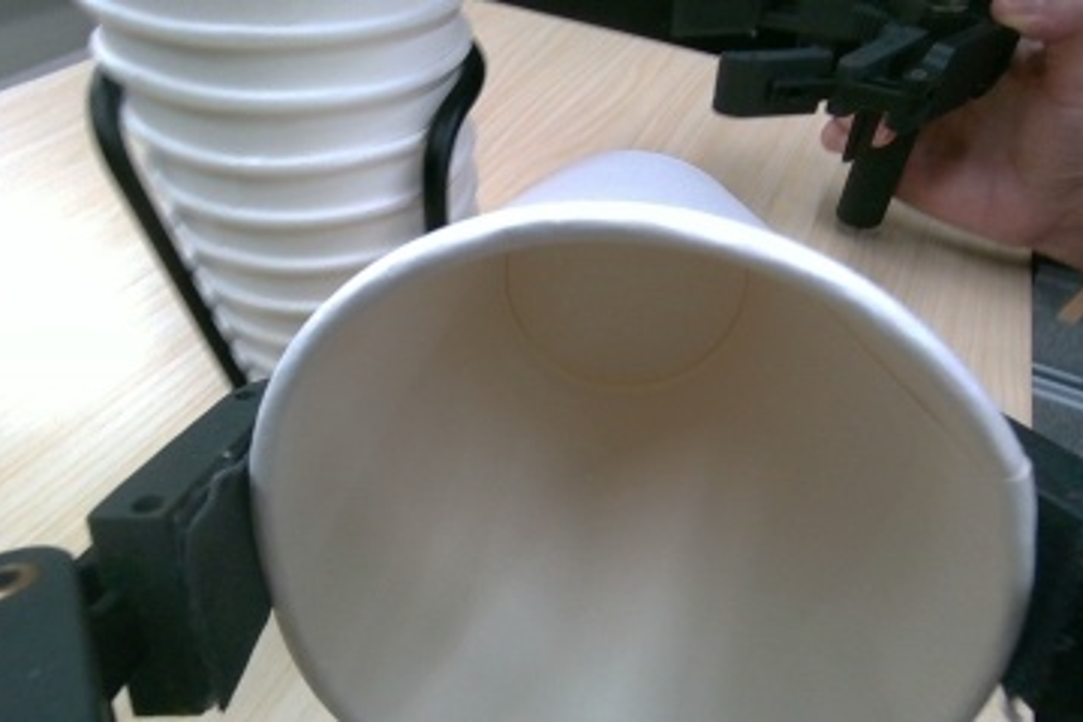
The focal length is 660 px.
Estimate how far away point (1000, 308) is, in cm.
32.0
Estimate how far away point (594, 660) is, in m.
0.096
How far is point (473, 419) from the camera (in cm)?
11.5
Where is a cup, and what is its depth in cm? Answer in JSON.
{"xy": [642, 470], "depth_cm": 12.6}
